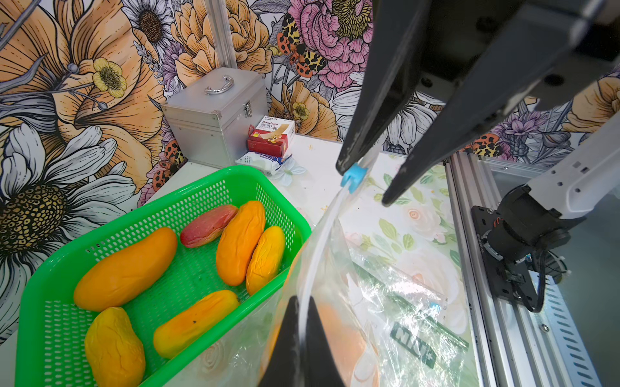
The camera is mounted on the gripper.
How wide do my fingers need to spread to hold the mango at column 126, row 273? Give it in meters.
About 0.076 meters.
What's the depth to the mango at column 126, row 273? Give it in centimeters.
About 35.1 centimeters.
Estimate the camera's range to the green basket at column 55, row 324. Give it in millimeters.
About 296 millimeters.
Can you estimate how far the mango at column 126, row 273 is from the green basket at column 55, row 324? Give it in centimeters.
About 8.8 centimeters.
